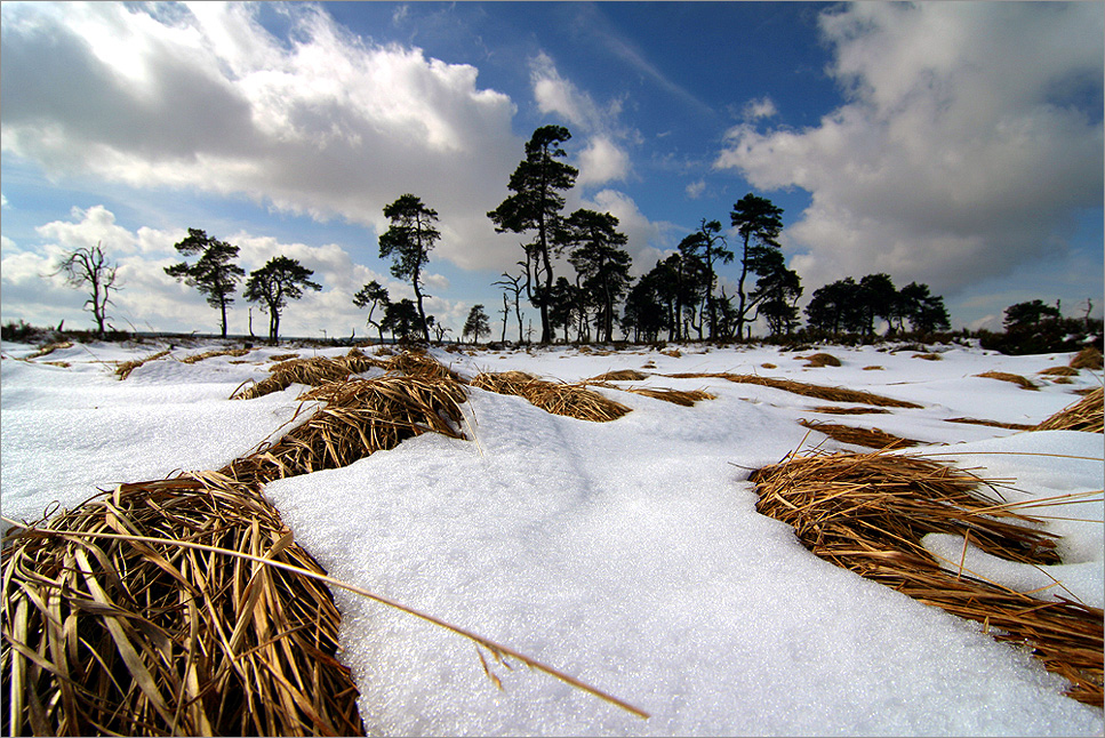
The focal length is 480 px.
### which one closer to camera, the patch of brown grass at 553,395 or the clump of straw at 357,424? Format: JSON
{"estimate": "clump of straw"}

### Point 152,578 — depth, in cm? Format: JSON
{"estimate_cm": 81.4}

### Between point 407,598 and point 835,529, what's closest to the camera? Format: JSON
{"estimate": "point 407,598"}

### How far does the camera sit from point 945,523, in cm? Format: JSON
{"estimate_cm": 101.2}

